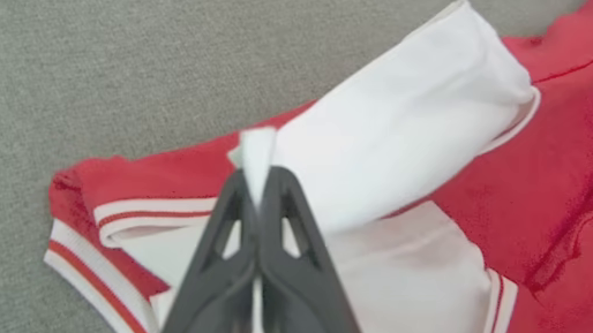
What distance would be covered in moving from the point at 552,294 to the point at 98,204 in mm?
190

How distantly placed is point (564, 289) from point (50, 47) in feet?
0.794

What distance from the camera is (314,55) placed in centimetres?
28.0

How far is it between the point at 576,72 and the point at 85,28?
246 mm

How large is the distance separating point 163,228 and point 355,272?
7.4 centimetres

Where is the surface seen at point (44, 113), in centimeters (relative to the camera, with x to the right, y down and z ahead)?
(-9.7, -2.0, 21.1)

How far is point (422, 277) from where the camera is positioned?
0.228 meters

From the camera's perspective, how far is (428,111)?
0.148 meters

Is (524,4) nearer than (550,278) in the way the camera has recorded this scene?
No

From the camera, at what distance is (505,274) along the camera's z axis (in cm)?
25.5

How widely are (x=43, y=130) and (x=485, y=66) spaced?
0.156 m

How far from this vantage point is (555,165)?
30.0 cm

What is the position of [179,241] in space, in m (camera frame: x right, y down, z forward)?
(-0.040, 0.025, 0.192)

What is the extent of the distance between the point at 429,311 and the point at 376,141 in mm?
106

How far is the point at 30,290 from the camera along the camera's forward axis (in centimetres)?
18.1

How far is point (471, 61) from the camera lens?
0.151 m

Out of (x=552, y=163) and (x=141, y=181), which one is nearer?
(x=141, y=181)

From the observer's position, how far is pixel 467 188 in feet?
0.883

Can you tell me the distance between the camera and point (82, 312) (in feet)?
0.606

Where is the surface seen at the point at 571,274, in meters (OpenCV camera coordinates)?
(0.120, 0.047, 0.262)
